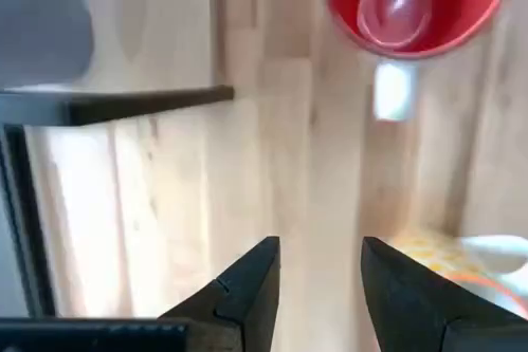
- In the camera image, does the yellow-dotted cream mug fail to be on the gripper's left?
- yes
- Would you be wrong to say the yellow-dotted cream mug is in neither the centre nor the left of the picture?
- no
